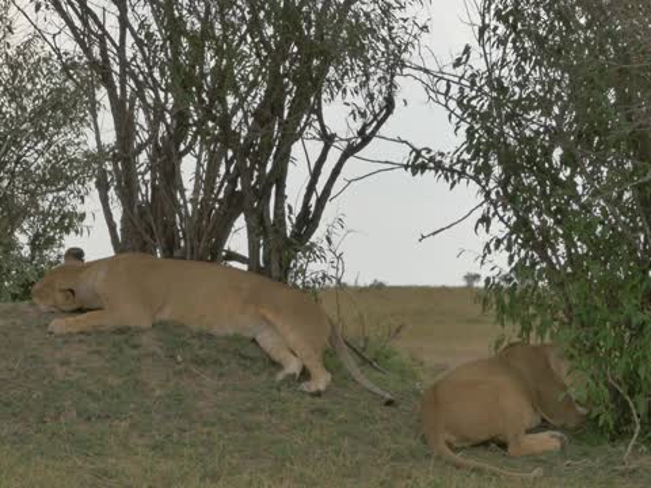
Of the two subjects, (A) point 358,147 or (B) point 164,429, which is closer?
(B) point 164,429

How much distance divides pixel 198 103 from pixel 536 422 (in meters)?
4.86

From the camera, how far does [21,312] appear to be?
2068 centimetres

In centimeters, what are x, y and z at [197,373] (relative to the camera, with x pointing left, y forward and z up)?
(85, 1922, -85)

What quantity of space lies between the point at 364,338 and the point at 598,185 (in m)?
6.86

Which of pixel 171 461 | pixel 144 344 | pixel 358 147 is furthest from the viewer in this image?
pixel 358 147

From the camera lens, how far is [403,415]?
1918 cm

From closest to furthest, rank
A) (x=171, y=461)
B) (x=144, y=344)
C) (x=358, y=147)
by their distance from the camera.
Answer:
(x=171, y=461), (x=144, y=344), (x=358, y=147)

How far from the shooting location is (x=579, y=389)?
17.8 meters

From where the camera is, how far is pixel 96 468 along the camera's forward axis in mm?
15981

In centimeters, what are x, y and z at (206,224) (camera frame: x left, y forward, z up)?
(98, 2408, 16)

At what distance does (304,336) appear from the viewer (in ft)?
64.7

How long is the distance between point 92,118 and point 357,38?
6.20 m

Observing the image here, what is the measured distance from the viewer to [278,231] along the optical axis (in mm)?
23336

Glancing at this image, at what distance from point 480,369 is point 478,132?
1.73 metres

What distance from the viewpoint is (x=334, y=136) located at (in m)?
22.5

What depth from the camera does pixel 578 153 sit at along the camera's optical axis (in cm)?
1796

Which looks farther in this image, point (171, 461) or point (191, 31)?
point (191, 31)

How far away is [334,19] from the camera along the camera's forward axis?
2185 cm

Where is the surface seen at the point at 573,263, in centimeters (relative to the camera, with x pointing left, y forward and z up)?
(-157, 1843, -12)

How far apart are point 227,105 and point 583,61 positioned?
16.4 ft

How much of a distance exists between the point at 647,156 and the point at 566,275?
95 cm

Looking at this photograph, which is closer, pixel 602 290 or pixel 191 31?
pixel 602 290
